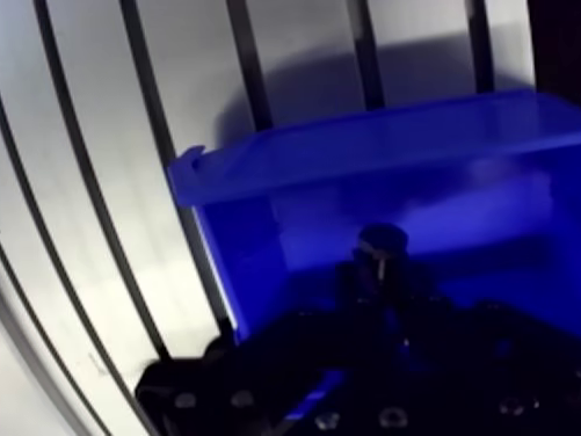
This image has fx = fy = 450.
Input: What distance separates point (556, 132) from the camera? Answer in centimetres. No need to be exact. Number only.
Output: 11
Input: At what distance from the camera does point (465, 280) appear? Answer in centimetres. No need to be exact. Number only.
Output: 21
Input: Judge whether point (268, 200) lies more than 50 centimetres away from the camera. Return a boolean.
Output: False
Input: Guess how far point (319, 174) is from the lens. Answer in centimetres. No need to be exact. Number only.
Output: 13
